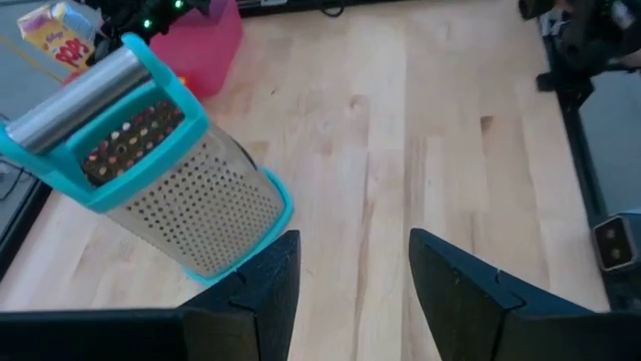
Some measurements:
(1) Depth-wise, pixel (402, 283) or pixel (265, 46): which comes first? Answer in a sentence.
Solution: Pixel (402, 283) is nearer.
(2) Estimate depth: pixel (293, 296). Tell me briefly.
Solution: Estimated at 0.09 m.
(3) Would you say pixel (345, 339) or pixel (205, 102) is farther from the camera? Tell me briefly.
Solution: Probably pixel (205, 102).
(4) Give me the depth of pixel (515, 166). Tell me briefly.
Solution: Around 0.37 m.
